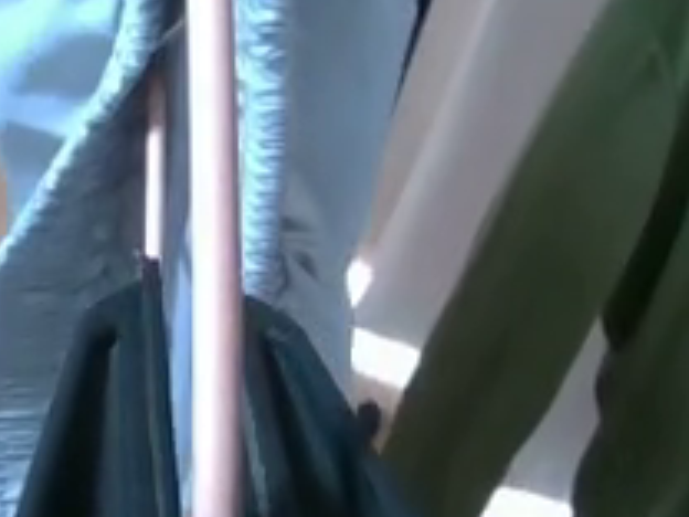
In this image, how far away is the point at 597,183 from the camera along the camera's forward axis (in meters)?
0.660

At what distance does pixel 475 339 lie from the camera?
2.480ft

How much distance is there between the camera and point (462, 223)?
124.6cm

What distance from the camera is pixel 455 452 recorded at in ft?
2.676

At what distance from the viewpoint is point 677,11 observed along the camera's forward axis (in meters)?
0.591

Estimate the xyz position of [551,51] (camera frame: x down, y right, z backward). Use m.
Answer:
(-0.185, 0.179, -1.063)

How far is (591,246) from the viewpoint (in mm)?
694

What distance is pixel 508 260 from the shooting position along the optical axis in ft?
2.322

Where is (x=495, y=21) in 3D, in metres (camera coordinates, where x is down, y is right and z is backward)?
(-0.215, 0.130, -1.066)

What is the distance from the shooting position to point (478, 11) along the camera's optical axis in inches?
42.70

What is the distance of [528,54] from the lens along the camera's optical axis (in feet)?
3.519
